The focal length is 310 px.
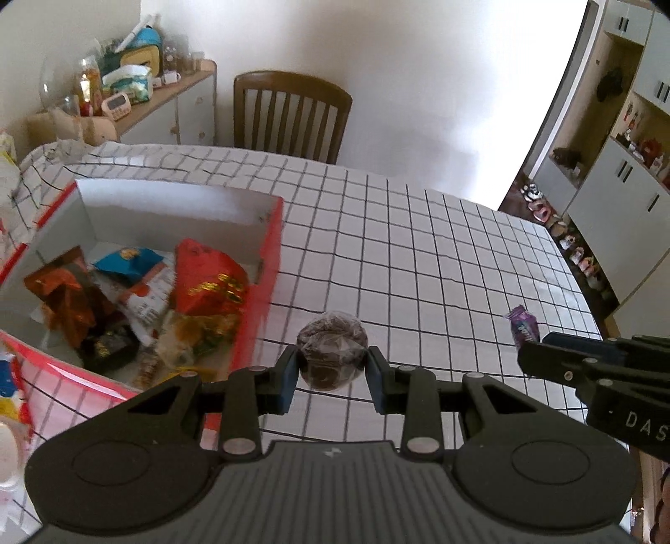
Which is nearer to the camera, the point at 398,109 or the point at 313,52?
the point at 313,52

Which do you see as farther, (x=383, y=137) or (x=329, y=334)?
(x=383, y=137)

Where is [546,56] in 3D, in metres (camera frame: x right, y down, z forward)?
(0.770, -0.794, 0.698)

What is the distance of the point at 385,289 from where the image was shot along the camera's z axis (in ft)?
1.245

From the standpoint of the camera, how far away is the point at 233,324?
0.863ft

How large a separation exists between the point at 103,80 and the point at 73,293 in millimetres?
732

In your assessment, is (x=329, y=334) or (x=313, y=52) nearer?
(x=329, y=334)

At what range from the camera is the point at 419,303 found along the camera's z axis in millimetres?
374

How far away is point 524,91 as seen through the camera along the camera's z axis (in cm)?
83.4

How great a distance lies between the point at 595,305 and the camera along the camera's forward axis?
1581 mm

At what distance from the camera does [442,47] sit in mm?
783

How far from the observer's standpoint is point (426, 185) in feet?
3.988

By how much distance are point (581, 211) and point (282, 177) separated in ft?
7.914

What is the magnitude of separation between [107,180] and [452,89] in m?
1.075

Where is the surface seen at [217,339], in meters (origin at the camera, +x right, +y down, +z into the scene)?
(-0.105, 0.056, 0.272)

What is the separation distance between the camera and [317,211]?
45.4 centimetres

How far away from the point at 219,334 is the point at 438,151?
1118mm
